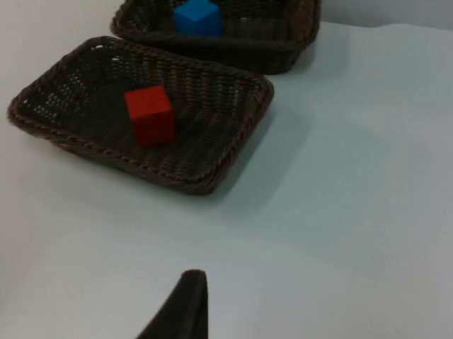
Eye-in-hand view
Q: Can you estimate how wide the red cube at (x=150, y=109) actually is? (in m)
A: 0.048 meters
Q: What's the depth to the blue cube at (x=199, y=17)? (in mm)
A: 621 millimeters
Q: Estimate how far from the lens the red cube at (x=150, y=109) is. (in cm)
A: 50.6 centimeters
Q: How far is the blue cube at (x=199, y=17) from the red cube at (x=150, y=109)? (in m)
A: 0.196 meters
